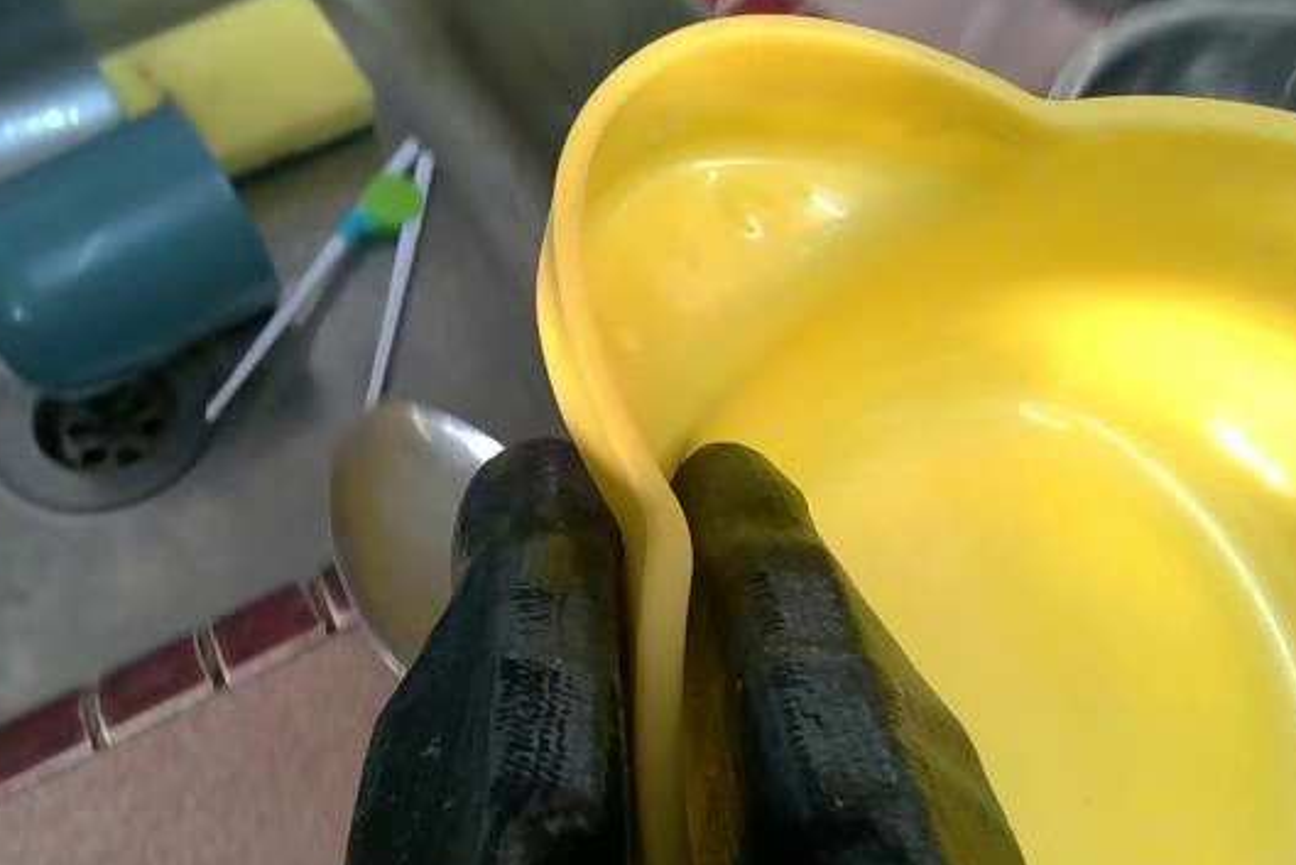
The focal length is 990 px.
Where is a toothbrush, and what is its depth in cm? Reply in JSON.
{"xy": [388, 207], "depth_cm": 40.3}
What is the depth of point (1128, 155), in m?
0.11
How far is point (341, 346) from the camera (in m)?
0.38
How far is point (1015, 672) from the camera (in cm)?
12.7
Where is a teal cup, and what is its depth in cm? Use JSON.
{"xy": [96, 248], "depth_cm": 31.4}
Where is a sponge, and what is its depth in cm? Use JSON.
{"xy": [243, 74], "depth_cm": 40.3}
